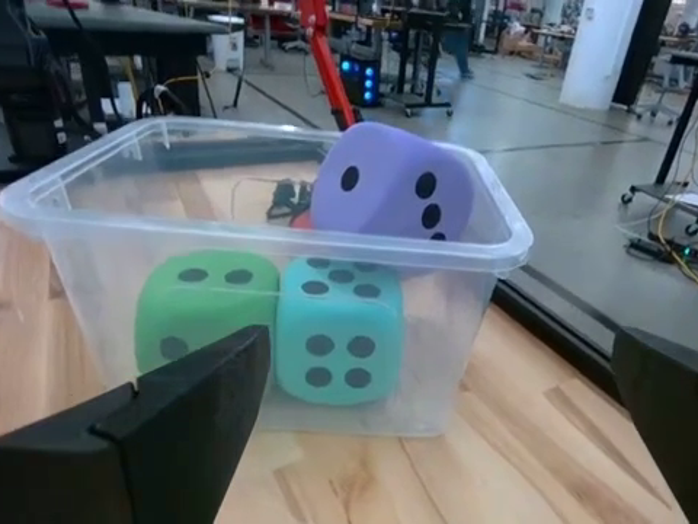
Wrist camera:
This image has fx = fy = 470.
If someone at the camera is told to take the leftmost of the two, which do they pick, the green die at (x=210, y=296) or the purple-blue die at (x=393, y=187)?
the green die
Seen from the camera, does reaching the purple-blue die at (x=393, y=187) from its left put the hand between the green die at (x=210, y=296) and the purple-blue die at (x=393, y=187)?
yes
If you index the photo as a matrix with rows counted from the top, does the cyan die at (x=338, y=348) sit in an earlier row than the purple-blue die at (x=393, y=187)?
no
